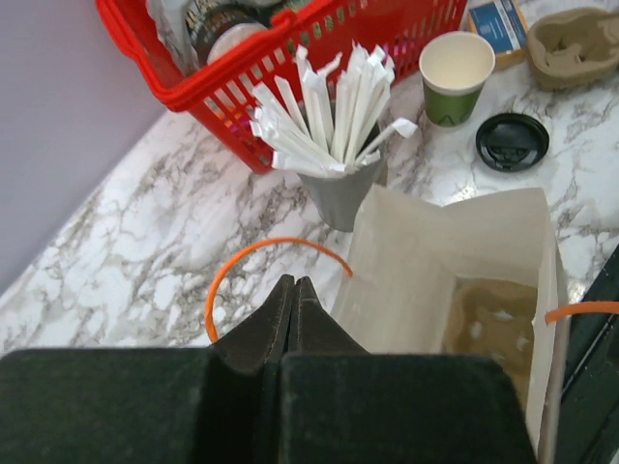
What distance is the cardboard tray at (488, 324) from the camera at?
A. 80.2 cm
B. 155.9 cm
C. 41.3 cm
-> C
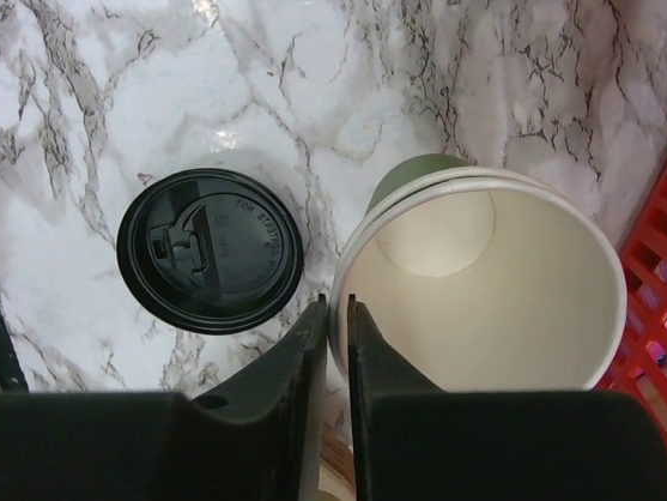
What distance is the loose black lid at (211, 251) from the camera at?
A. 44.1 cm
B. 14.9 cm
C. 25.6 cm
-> C
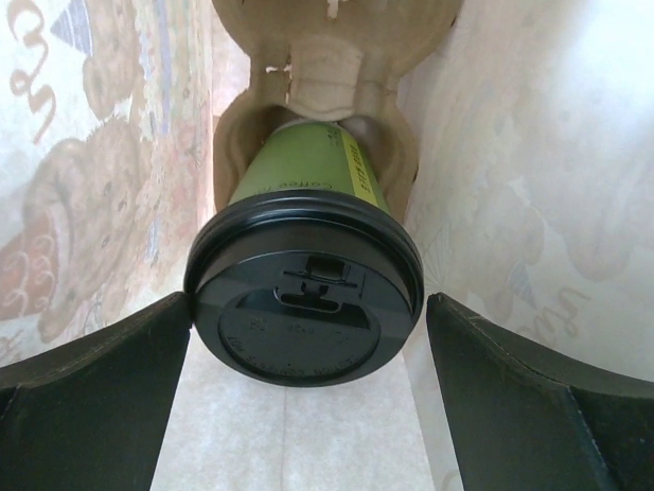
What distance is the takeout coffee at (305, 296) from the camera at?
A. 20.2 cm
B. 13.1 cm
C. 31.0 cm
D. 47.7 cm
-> B
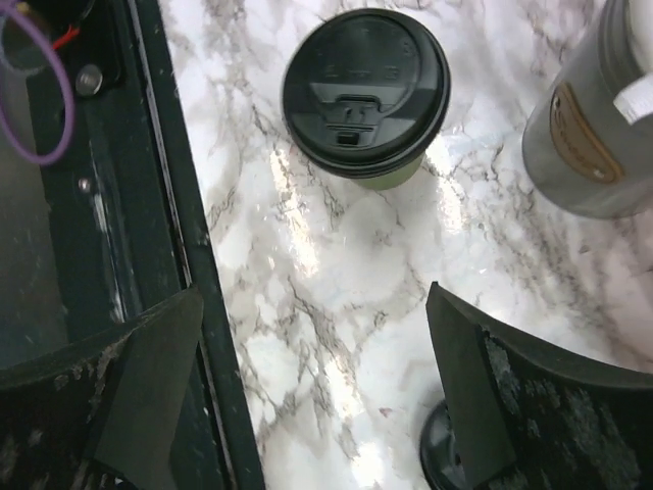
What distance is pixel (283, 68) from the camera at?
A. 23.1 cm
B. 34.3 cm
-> B
